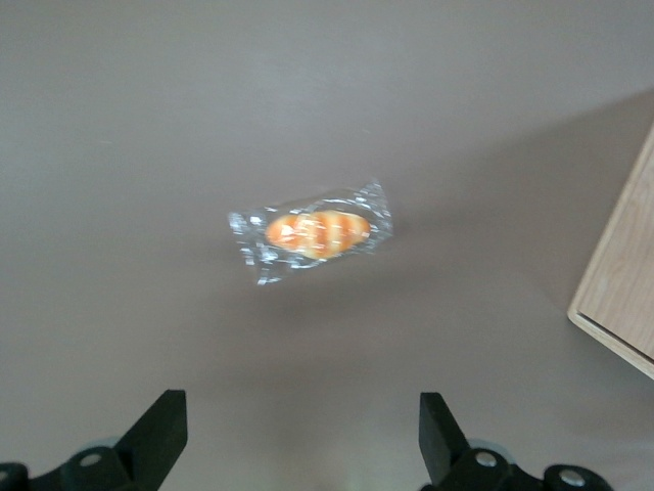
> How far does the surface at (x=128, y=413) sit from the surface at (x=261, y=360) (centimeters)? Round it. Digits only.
22
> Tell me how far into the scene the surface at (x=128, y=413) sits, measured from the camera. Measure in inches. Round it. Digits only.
23
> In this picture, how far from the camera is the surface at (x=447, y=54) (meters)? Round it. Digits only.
0.48
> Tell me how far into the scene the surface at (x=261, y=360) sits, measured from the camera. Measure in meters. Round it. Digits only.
0.57
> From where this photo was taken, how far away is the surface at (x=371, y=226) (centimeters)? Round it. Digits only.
52
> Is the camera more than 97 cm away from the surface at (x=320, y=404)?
No.
